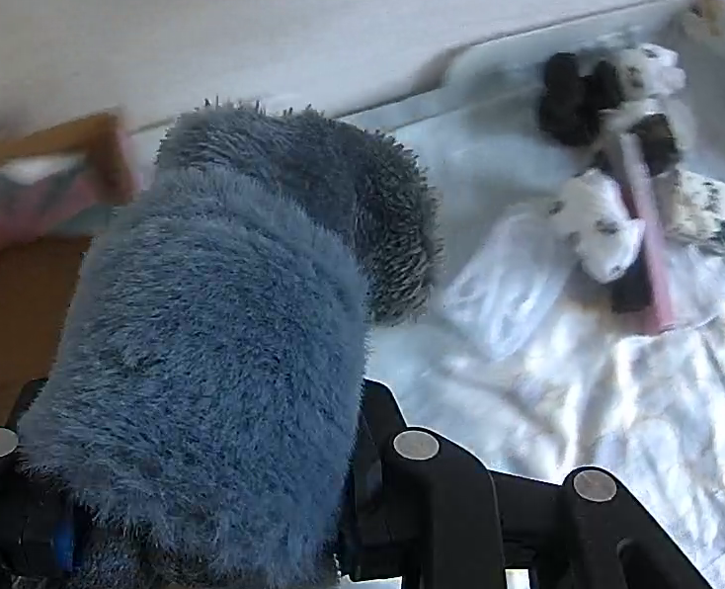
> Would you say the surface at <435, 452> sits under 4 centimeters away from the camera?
no
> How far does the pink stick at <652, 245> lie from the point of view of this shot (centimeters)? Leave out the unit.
37.0
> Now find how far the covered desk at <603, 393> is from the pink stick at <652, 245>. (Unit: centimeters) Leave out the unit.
10.0
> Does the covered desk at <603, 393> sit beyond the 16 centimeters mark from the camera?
yes
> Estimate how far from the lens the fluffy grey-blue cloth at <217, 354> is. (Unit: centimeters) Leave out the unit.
8.3
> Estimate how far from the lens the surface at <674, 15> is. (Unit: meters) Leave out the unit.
0.427
